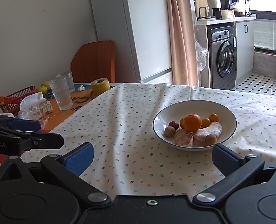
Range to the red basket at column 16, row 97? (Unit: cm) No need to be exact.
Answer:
approximately 74cm
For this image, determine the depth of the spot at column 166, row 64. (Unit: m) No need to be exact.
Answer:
approximately 1.39m
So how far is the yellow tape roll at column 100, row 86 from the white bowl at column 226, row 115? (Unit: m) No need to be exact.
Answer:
approximately 0.52m
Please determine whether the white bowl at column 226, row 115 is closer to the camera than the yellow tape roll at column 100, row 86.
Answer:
yep
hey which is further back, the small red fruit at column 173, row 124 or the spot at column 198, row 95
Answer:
the spot at column 198, row 95
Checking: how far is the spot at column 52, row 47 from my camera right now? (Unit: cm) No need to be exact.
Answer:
approximately 132cm
